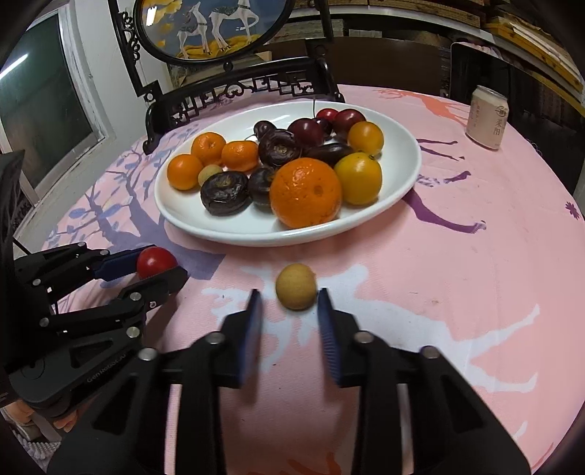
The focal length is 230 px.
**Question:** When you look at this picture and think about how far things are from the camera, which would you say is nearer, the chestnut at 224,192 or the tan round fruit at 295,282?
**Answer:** tan round fruit

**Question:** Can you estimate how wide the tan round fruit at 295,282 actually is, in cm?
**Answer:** 2.3

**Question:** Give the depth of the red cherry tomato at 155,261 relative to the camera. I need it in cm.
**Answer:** 13.6

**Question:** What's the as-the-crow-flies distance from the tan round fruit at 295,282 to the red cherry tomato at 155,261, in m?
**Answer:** 0.098

